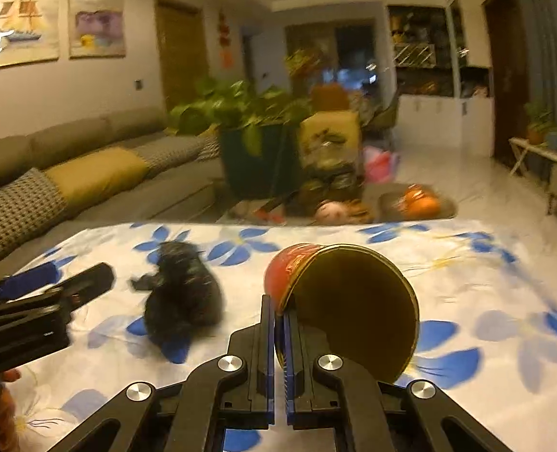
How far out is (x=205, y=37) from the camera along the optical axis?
3.069m

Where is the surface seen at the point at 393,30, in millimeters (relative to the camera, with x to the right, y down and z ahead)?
(1786, -3069, 3668)

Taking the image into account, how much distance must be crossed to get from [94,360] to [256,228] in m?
0.296

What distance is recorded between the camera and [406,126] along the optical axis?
13.804ft

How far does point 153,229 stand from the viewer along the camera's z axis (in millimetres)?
458

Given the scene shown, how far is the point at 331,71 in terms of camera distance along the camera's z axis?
431.8 cm

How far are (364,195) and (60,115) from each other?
1.985 meters

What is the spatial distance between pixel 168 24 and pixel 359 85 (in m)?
3.049

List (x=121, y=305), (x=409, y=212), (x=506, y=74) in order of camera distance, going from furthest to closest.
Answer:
1. (x=506, y=74)
2. (x=409, y=212)
3. (x=121, y=305)

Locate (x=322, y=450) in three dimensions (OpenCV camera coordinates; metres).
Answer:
(0.025, 0.127, 0.132)

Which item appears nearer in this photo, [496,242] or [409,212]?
[496,242]

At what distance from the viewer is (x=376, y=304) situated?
0.437 feet

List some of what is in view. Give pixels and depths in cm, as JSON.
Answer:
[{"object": "red paper cup", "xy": [351, 303], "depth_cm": 14.0}]

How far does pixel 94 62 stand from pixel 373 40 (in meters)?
3.985

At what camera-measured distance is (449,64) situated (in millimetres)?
3524

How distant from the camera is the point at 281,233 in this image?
421mm

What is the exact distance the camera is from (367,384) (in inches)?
2.70

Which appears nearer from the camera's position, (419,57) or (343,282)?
(343,282)
